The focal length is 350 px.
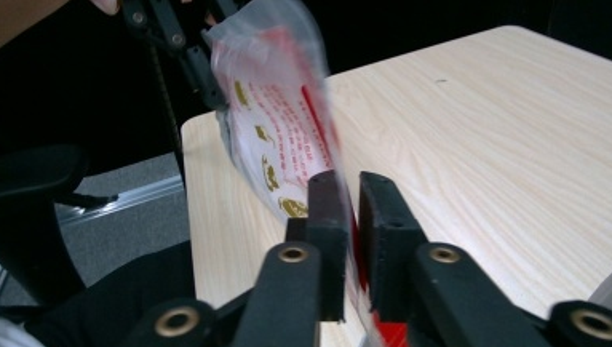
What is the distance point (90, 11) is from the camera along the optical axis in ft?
3.15

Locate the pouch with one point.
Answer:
(278, 138)

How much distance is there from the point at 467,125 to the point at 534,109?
3.47 inches

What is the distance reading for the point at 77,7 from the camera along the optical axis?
0.95 meters

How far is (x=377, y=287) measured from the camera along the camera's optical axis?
0.08 m

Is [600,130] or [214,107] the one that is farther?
[600,130]

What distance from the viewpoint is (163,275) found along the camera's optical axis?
0.41 meters

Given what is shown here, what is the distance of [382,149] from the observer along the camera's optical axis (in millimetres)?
406

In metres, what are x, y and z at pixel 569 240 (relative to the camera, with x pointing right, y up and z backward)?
(0.221, -0.056, -0.280)

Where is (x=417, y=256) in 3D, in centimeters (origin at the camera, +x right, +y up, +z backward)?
(2.2, -1.7, -6.8)

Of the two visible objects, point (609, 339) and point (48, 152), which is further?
point (48, 152)

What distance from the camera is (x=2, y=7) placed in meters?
0.29

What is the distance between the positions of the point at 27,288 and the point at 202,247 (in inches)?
12.28

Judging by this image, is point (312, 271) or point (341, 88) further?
point (341, 88)

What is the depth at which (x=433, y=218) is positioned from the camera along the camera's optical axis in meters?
0.32

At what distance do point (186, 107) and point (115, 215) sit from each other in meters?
0.49

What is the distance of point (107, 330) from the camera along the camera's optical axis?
1.179 ft

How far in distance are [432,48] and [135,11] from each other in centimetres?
50.1
